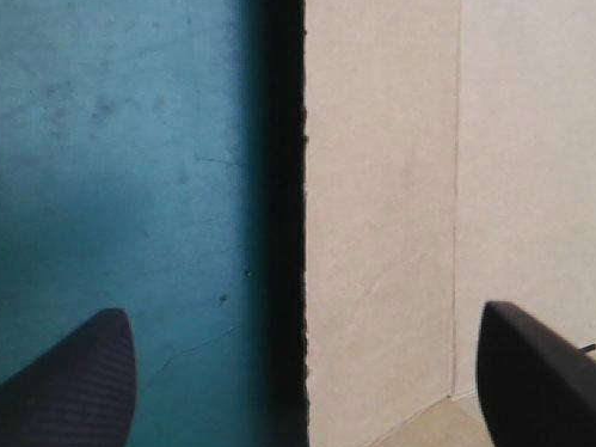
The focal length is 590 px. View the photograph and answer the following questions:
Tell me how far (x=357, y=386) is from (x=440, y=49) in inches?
6.01

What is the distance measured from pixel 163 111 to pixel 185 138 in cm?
1.2

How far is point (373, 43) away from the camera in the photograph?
238 millimetres

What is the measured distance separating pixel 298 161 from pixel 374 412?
114 mm

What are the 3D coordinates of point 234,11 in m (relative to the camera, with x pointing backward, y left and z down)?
(-0.213, 0.023, -0.078)

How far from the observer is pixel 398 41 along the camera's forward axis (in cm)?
24.8

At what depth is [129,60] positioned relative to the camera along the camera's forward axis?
19.7 centimetres

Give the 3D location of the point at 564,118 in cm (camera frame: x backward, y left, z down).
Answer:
(-31.7, -14.3, -5.6)

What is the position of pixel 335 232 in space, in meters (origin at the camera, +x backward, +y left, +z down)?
(-0.235, -0.015, 0.004)

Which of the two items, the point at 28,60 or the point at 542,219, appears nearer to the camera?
the point at 28,60

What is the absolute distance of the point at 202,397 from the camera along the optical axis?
0.226 metres

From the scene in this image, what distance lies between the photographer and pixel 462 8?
27.1 cm

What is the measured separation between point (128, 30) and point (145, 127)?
32 mm

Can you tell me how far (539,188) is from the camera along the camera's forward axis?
1.024ft

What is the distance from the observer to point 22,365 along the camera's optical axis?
192mm

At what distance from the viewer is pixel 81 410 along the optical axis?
3.78 inches

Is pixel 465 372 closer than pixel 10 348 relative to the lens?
No

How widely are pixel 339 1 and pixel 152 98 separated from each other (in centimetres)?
8.2

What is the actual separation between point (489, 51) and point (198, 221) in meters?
0.167

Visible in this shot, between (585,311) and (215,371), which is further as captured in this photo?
(585,311)

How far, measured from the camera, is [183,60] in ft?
0.675
